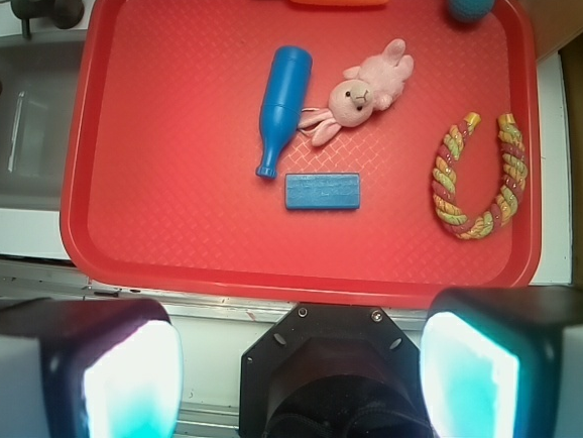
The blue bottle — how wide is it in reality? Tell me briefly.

About 3.1 cm across.

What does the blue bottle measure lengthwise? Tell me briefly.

Looks like 10.8 cm.

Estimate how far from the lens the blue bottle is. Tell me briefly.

Around 26.2 cm.

